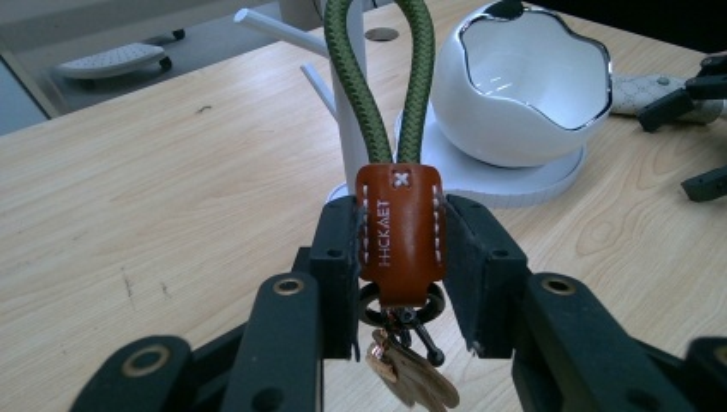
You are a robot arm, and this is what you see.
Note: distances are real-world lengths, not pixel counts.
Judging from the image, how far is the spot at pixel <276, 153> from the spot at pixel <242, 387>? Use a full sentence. A straight line from the spot at pixel <276, 153> to the spot at pixel <242, 387> would be 31.6 cm long.
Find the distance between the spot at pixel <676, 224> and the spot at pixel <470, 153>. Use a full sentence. The vector from the spot at pixel <676, 224> to the spot at pixel <470, 153> has a length of 16.1 cm.
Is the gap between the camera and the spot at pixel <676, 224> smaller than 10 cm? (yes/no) No
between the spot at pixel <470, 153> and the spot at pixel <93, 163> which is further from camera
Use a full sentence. Between the spot at pixel <470, 153> and the spot at pixel <93, 163>, the more distant from the lens is the spot at pixel <93, 163>.
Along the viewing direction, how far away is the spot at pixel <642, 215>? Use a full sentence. The spot at pixel <642, 215> has a depth from the camera of 28.3 cm.
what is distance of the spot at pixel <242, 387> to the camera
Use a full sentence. The range from the camera to the spot at pixel <242, 387> is 5.0 cm.
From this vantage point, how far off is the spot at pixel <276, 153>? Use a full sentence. The camera is separated from the spot at pixel <276, 153> by 35.1 cm.
